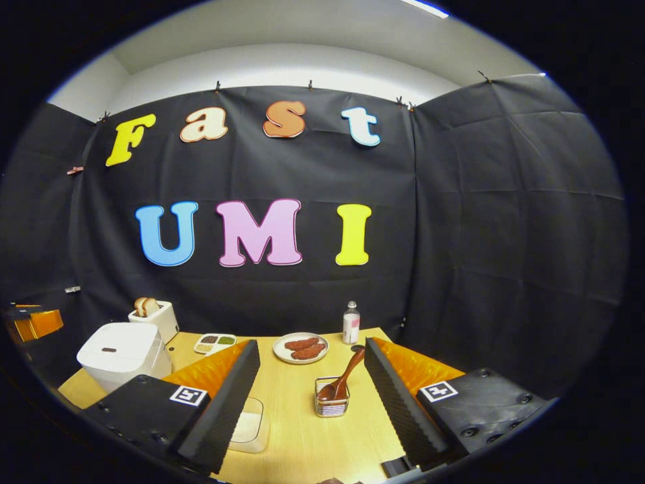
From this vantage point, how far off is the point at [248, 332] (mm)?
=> Looks like 877 mm.
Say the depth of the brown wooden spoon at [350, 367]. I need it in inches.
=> 16.6 in.
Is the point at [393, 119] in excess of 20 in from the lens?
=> yes
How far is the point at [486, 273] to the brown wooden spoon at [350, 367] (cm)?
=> Roughly 69.9 cm.
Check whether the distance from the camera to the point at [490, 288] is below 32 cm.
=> no
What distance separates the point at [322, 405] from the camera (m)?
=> I'd estimate 0.343 m.
